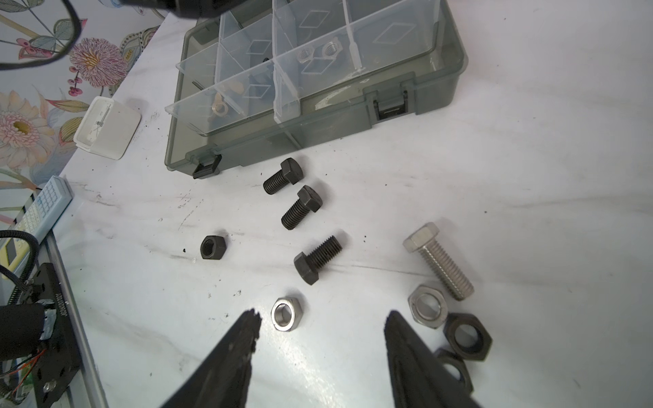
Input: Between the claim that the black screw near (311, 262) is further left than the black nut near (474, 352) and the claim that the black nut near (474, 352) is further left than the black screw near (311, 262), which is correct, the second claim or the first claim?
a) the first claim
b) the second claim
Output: a) the first claim
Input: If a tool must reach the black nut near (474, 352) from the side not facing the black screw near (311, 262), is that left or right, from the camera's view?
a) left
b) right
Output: b) right
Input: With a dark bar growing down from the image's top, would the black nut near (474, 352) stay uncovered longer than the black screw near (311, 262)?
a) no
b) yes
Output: b) yes
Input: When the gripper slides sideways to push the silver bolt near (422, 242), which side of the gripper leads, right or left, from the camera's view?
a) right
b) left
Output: a) right
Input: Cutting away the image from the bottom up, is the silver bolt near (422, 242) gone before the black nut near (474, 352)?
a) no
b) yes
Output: a) no
